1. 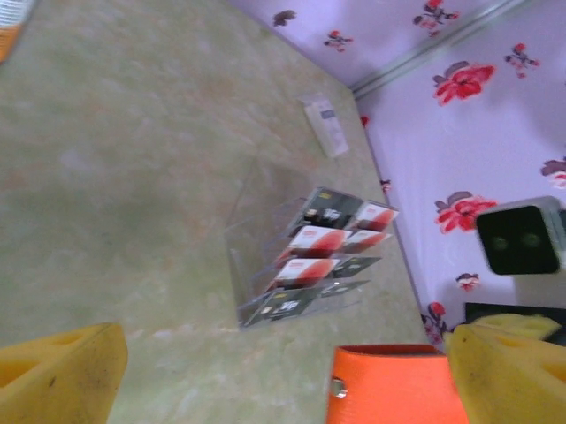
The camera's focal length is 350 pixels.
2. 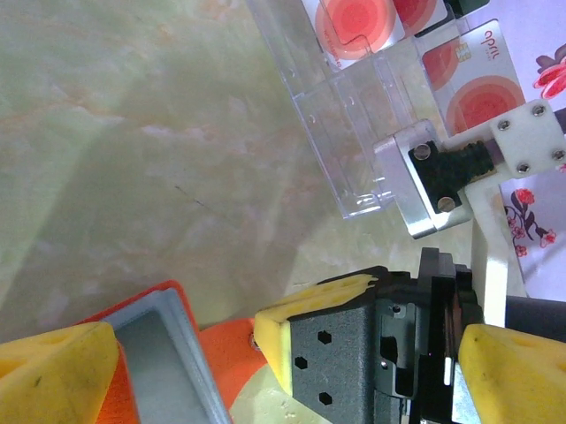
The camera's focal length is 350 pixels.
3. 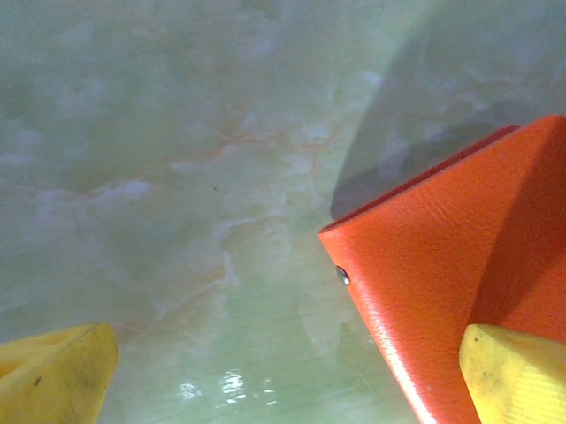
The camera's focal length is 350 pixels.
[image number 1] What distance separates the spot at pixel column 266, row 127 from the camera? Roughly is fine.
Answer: In camera coordinates, the spot at pixel column 266, row 127 has a depth of 49 cm.
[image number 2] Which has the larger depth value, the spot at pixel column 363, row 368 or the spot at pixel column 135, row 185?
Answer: Between the spot at pixel column 363, row 368 and the spot at pixel column 135, row 185, the object deeper in the scene is the spot at pixel column 135, row 185.
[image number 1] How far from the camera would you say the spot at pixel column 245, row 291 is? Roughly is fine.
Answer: The spot at pixel column 245, row 291 has a depth from the camera of 35 cm.
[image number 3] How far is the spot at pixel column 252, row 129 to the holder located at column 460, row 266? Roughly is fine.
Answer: The 3D distance between the spot at pixel column 252, row 129 and the holder located at column 460, row 266 comes to 7 cm.
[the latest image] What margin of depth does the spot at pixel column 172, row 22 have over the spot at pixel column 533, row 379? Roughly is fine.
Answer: How much farther the spot at pixel column 172, row 22 is than the spot at pixel column 533, row 379 from the camera: 4 cm.
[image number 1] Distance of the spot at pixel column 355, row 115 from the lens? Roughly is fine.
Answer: Looking through the camera, the spot at pixel column 355, row 115 is about 79 cm away.
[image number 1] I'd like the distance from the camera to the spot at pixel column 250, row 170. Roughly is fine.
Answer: The distance from the camera to the spot at pixel column 250, row 170 is 43 cm.
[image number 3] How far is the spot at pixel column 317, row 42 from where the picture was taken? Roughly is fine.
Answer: The camera is separated from the spot at pixel column 317, row 42 by 10 cm.
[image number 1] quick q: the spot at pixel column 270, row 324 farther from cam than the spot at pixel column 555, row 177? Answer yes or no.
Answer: no
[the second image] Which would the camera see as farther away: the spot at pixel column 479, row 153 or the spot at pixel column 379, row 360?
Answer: When the spot at pixel column 479, row 153 and the spot at pixel column 379, row 360 are compared by camera distance, the farther is the spot at pixel column 379, row 360.
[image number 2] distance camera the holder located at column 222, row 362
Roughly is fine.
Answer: The distance between the lens and the holder located at column 222, row 362 is 17 cm.
